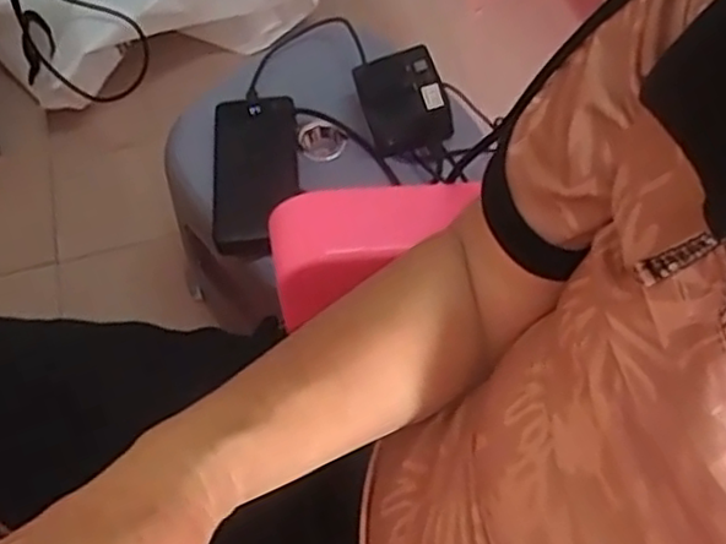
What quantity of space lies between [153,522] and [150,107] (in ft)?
3.178

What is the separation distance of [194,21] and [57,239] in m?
0.345

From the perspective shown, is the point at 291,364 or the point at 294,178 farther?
the point at 294,178

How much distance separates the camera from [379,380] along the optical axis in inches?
14.33

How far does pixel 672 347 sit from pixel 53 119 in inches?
41.49

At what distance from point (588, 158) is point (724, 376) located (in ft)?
0.392

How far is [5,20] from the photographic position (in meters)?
1.071

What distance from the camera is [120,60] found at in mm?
1089

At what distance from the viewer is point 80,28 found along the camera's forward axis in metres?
0.979

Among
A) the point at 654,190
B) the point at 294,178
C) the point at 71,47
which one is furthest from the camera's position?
the point at 71,47

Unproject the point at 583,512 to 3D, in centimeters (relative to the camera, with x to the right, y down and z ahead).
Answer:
(8.2, 8.9, 30.1)

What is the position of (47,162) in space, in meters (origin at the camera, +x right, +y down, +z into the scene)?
(-0.432, -0.150, 1.104)

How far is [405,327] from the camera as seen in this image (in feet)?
1.223

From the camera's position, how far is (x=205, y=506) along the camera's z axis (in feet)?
0.929

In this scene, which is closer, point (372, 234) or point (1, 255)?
point (372, 234)

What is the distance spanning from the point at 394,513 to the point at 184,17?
85.0 centimetres

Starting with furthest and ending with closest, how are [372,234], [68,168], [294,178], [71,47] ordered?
1. [68,168]
2. [71,47]
3. [294,178]
4. [372,234]

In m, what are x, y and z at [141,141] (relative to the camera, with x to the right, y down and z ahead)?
(-0.311, -0.183, 1.133)

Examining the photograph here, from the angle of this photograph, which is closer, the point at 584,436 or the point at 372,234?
the point at 584,436

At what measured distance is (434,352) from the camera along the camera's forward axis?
0.386m

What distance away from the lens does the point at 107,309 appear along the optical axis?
3.392 feet

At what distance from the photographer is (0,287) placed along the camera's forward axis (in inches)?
39.87

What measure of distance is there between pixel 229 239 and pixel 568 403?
414 mm
